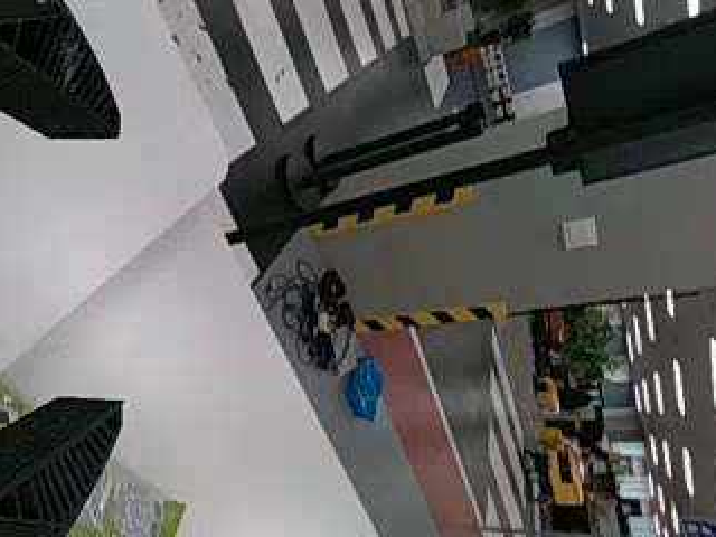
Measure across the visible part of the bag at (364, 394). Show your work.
Actual size ≈ 32.2 cm
Edges: (364, 356), (364, 419)
Size in the image = 419 - 356 = 63 px
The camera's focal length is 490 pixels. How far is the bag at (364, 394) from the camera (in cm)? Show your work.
Distance from the camera = focal length * actual size / size in the image = 490 * 32.2 / 63 = 250.4 cm
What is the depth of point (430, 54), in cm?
586.3
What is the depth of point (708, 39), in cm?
110.8
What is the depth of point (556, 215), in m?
2.021
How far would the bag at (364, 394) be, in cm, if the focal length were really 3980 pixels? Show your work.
Distance from the camera = focal length * actual size / size in the image = 3980 * 32.2 / 63 = 2034.2 cm
